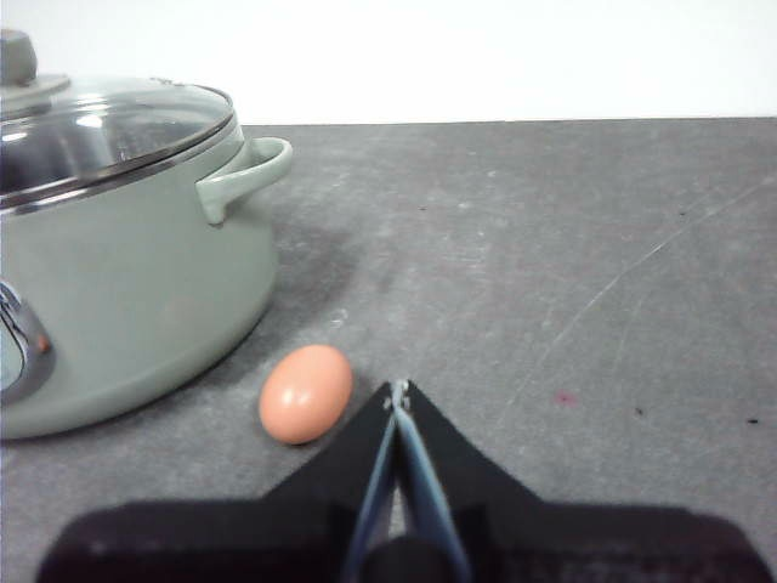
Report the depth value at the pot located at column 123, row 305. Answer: Somewhere near 26.7 cm.
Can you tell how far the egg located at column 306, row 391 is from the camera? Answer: It's roughly 27.6 cm from the lens.
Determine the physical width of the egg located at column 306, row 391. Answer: Approximately 5.7 cm.
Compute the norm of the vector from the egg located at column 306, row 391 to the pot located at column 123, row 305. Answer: approx 9.8 cm
